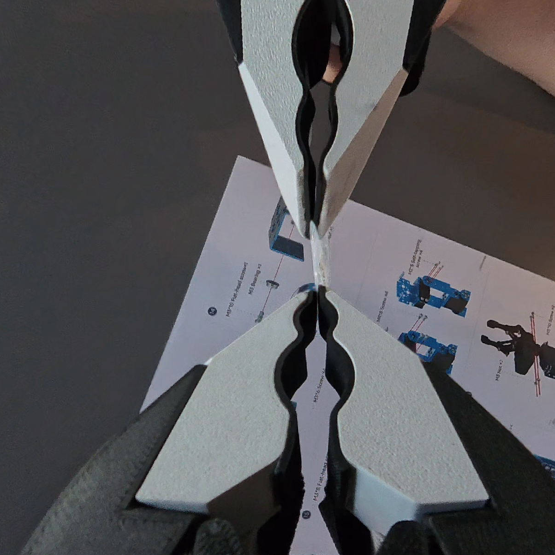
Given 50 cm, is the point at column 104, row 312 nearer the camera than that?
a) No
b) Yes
b)
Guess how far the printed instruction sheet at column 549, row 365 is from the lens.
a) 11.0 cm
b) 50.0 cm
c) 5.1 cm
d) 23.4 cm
d)
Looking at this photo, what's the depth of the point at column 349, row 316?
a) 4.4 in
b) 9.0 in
a)
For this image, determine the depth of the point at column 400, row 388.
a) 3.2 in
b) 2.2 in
a)
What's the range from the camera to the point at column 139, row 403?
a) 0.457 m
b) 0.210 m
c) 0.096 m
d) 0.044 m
b)
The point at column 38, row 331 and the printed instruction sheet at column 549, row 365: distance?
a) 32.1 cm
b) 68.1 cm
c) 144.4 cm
a)
